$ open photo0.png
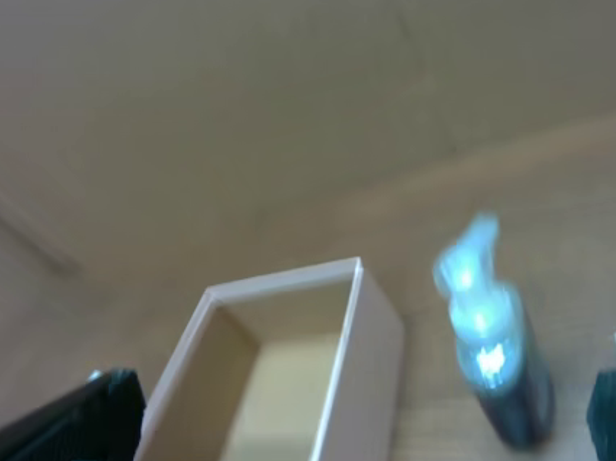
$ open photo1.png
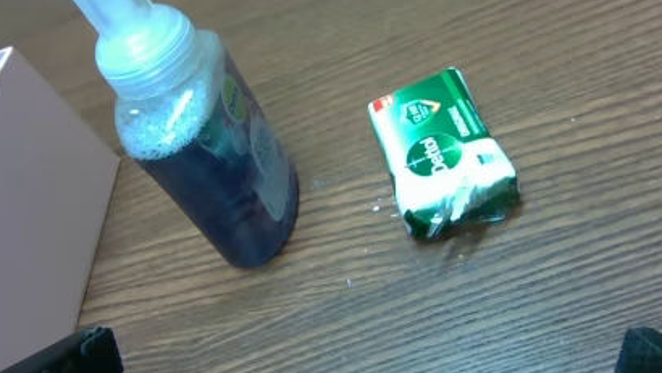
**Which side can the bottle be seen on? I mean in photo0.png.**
right

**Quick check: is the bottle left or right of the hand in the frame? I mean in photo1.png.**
left

